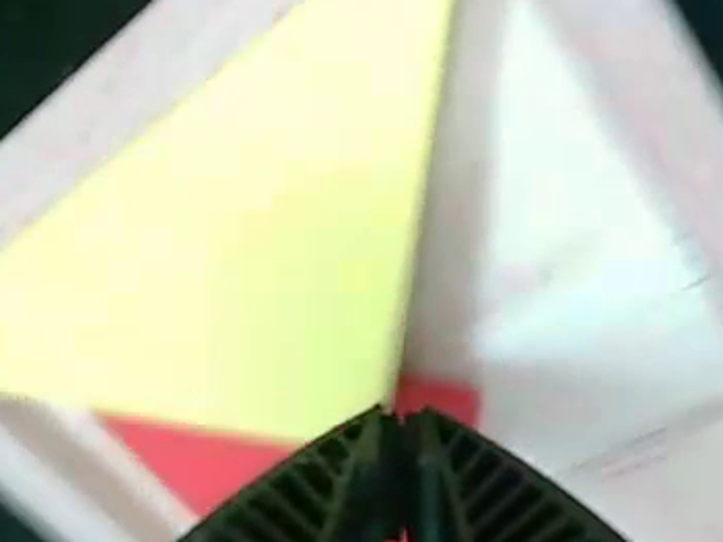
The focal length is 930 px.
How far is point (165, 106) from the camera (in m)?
0.109
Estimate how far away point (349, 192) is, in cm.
11.4
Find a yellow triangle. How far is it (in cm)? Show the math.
Location: (215, 283)
Edge pixels: (165, 118), (388, 389)
Apparent span = √((388 - 165)² + (389 - 118)²) = 351 px
Real span ≈ 4.5 cm
Distance = focal length · real span / apparent span = 930 · 4.5 / 351 = 11.9 cm
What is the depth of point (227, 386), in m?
0.129
